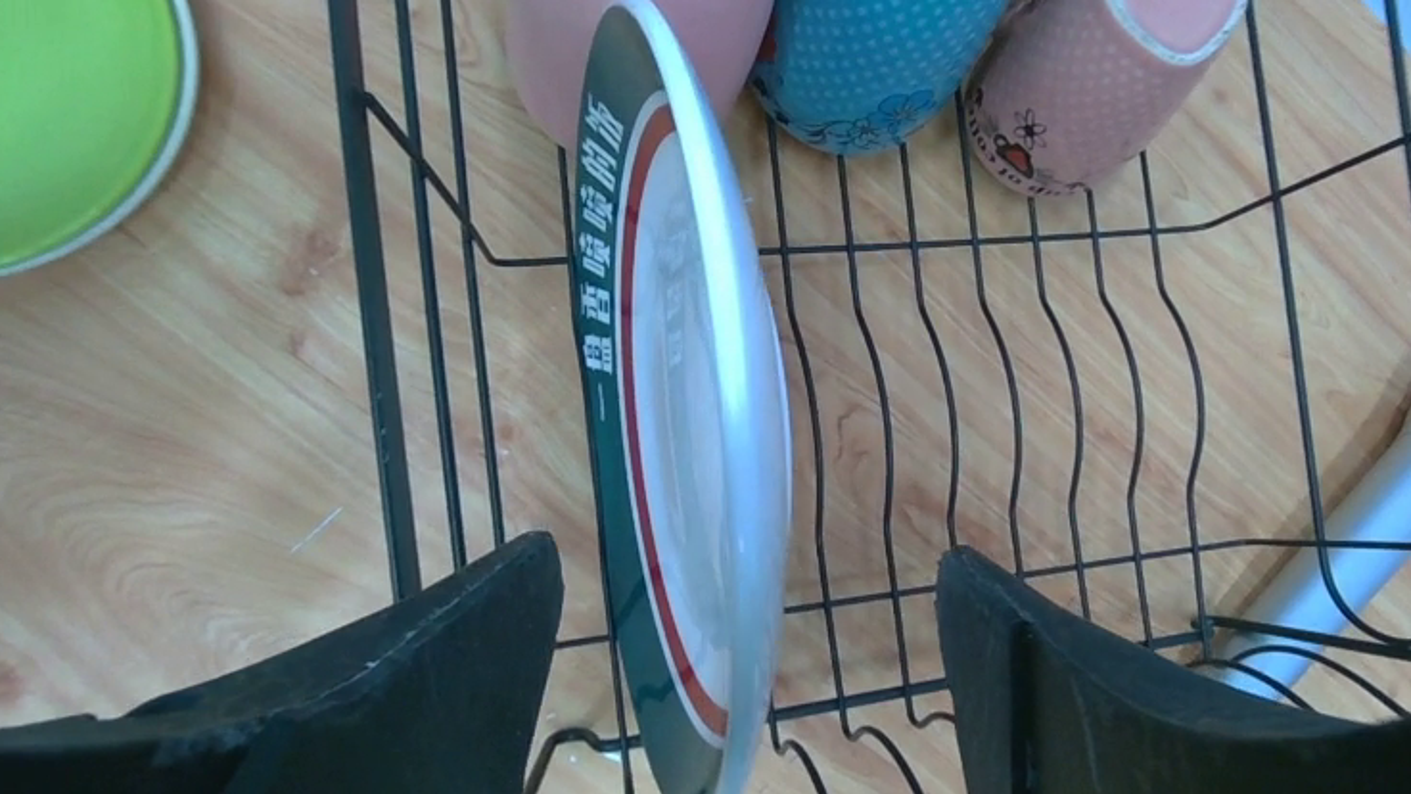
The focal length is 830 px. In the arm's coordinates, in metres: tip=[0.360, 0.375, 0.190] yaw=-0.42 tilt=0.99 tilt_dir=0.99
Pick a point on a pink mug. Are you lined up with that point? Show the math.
Pink mug: at (1095, 79)
Where the gripper would land if lowered vertically: (744, 555)
Offset right in the picture ~ 0.127 m
Offset up in the picture ~ 0.147 m
Picture right, in the arm's axes = (cos(yaw), sin(yaw)) = (cos(-0.42), sin(-0.42)) = (0.913, -0.408)
Picture up, in the arm's axes = (-sin(yaw), cos(yaw)) = (0.408, 0.913)
Move = offset right * picture right + offset up * picture up = 0.127 * (0.913, -0.408) + 0.147 * (0.408, 0.913) = (0.176, 0.082) m
Target = tip + move = (0.360, 0.375) + (0.176, 0.082) = (0.536, 0.457) m
Length of the move = sqrt(0.176**2 + 0.082**2) = 0.194 m
Lined up (within 0.02 m)? 0.194 >= 0.02, so no
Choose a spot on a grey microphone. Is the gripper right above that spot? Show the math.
Grey microphone: at (1400, 490)
Where the gripper would land if lowered vertically: (744, 555)
Offset right in the picture ~ 0.319 m
Offset up in the picture ~ 0.021 m
Picture right, in the arm's axes = (cos(yaw), sin(yaw)) = (cos(-0.42), sin(-0.42)) = (0.913, -0.408)
Picture up, in the arm's axes = (-sin(yaw), cos(yaw)) = (0.408, 0.913)
Move = offset right * picture right + offset up * picture up = 0.319 * (0.913, -0.408) + 0.021 * (0.408, 0.913) = (0.300, -0.111) m
Target = tip + move = (0.360, 0.375) + (0.300, -0.111) = (0.660, 0.264) m
Length of the move = sqrt(0.300**2 + (-0.111)**2) = 0.320 m
Lined up (within 0.02 m)? 0.320 >= 0.02, so no
